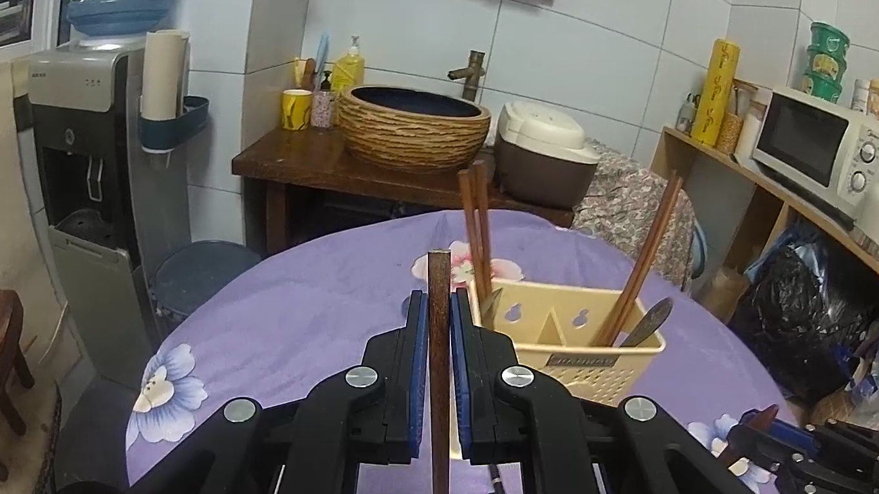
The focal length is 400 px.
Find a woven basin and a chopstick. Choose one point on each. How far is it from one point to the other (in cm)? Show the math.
Woven basin: pixel (411, 130), depth: about 81.6 cm
Chopstick: pixel (611, 327), depth: about 29.2 cm
Gap across the image: about 32.1 cm
Depth gap = 81.6 - 29.2 = 52.4 cm
Straight-line distance = sqrt(gap across the image^2 + depth gap^2) = sqrt(32.1^2 + 52.4^2) = 61.5 cm
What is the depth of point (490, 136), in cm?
119.9
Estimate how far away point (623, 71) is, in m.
1.189
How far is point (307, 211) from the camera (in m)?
1.056
